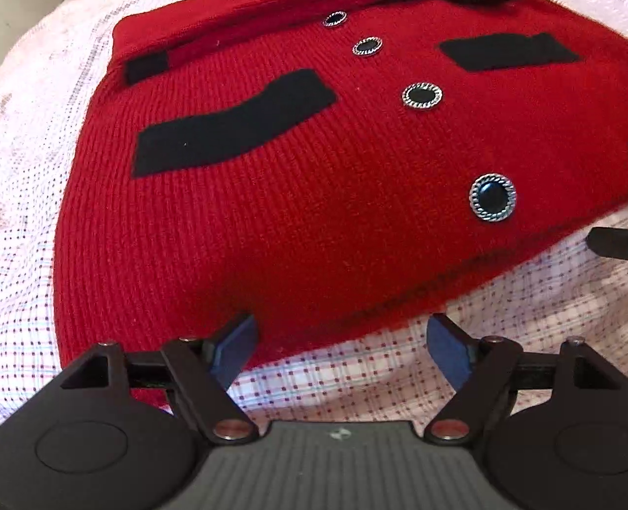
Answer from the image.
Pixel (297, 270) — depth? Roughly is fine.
Roughly 14 cm from the viewpoint.
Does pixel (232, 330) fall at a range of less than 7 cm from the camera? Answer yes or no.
no
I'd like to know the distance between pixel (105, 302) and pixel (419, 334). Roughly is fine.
That's roughly 13 cm.
